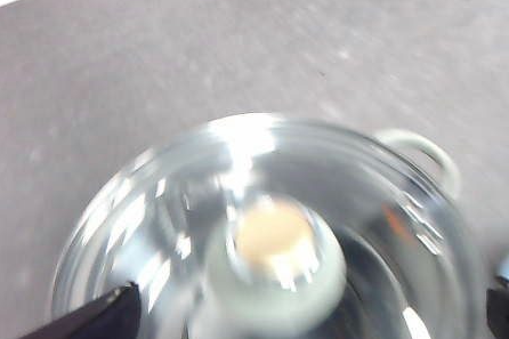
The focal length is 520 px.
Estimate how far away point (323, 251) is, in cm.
26.4
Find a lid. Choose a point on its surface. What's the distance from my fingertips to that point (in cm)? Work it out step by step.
Where the fingertips would meet: at (320, 315), depth ≈ 12.3 cm
Lid: at (301, 264), depth ≈ 24.9 cm
Ahead = object depth - fingertip depth = 24.9 - 12.3 = 12.6 cm
Right of the fingertips ≈ -0.8 cm
Down from the fingertips ≈ 0.5 cm
Distance = sqrt(ahead^2 + right^2 + down^2) = sqrt(12.6^2 + (-0.8)^2 + 0.5^2) = 12.6 cm
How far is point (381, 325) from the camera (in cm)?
37.2
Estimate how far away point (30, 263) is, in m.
0.438
